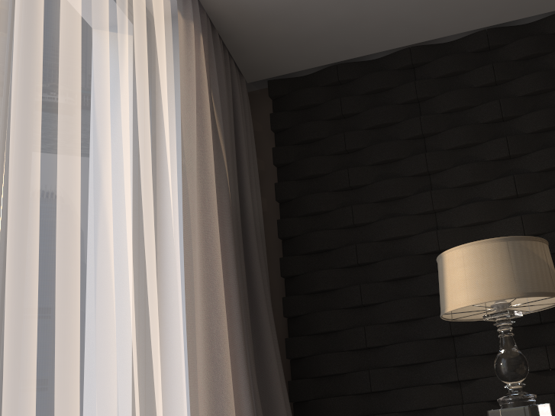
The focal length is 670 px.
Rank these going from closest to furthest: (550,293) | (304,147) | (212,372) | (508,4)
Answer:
1. (550,293)
2. (212,372)
3. (508,4)
4. (304,147)

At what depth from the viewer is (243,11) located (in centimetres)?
311

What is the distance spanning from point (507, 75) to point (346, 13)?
0.84m

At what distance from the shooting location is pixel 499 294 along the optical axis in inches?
88.3

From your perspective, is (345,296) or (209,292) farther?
(345,296)

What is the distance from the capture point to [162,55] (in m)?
2.51

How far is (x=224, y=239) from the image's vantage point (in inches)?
108

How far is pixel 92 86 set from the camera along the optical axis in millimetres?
1949

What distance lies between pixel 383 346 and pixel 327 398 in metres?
0.36

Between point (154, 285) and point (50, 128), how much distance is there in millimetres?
647

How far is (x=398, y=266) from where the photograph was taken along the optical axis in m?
3.12

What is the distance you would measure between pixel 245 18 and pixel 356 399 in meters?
1.83

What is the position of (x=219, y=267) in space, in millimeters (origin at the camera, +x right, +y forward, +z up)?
(-217, 2629, -228)

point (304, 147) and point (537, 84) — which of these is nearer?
point (537, 84)

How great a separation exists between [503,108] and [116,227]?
199 centimetres

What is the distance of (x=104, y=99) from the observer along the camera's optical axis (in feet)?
6.40

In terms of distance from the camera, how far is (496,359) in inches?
93.5

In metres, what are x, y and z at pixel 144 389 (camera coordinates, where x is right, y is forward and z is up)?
(-0.39, 2.06, -0.54)

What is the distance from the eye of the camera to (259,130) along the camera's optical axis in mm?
3735

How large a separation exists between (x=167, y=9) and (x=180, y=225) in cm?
85

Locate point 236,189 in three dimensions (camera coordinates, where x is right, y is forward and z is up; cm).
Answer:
(-19, 316, 8)

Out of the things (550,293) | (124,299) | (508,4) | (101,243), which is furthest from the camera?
(508,4)

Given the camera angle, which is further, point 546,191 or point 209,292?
point 546,191
